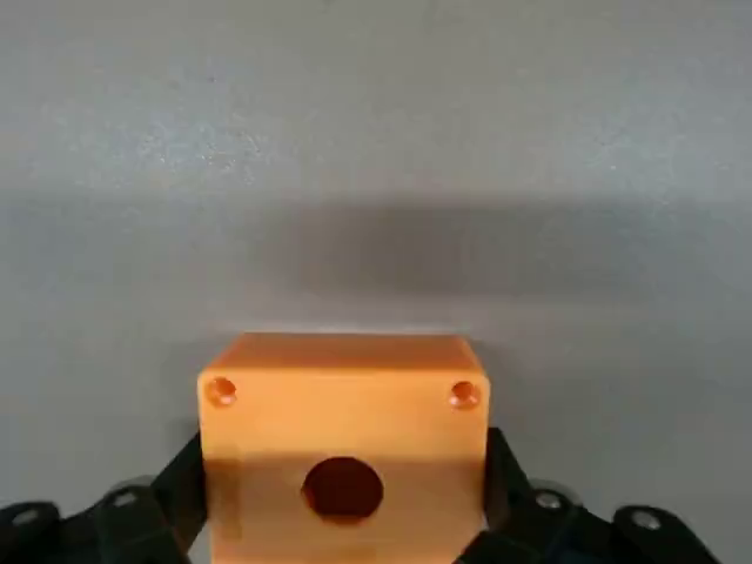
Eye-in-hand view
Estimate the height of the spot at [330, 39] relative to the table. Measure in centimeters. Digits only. 0.0
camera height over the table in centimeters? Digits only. 14.2
